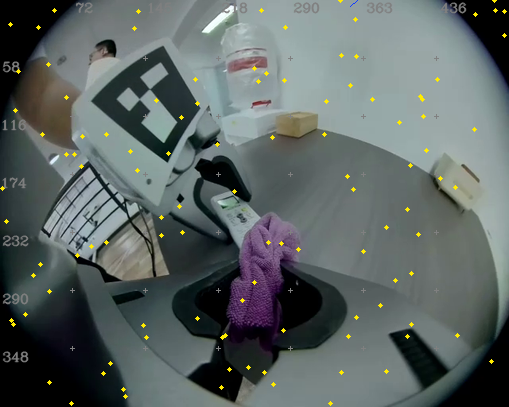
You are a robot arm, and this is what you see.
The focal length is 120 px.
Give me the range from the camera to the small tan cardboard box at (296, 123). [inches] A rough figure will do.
17
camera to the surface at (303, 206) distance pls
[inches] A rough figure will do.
8
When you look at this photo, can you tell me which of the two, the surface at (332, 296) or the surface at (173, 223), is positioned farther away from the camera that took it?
surface at (173, 223)
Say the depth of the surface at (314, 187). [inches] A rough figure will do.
9
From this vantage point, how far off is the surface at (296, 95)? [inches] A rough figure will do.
20
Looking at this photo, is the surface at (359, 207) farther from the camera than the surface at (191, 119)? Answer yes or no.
Yes
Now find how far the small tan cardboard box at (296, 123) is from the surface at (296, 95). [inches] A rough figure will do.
12
